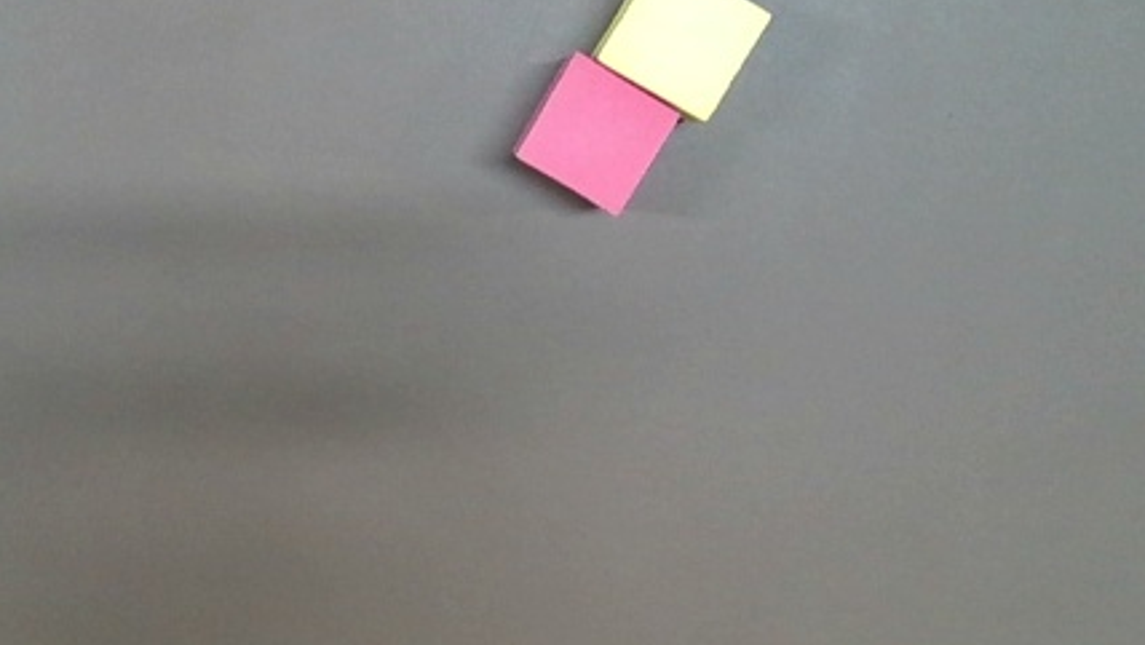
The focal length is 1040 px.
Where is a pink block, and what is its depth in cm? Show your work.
Location: (595, 137)
Edges: (544, 102), (649, 166)
Apparent span = √((649 - 544)² + (166 - 102)²) = 123 px
Actual span ≈ 6.1 cm
Depth = focal length × actual span / apparent span = 1040 × 6.1 / 123 = 51.6 cm
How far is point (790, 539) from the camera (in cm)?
60.0
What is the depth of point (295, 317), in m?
0.60
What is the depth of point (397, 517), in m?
0.61
